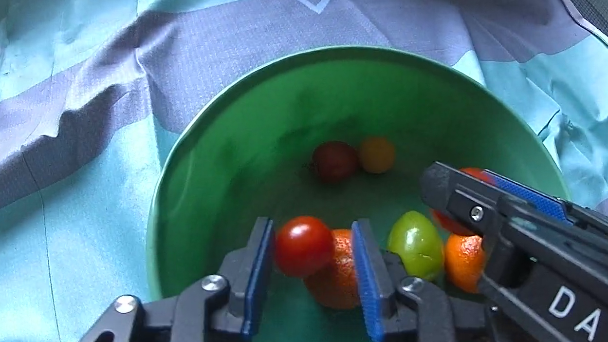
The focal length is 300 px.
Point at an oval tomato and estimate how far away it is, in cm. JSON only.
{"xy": [304, 241], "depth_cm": 10.8}
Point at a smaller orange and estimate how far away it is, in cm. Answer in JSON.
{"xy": [463, 252], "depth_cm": 14.4}
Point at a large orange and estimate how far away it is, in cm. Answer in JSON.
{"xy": [333, 285], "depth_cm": 11.9}
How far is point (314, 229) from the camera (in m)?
0.11
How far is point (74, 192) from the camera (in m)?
0.16
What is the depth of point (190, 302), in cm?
6.5
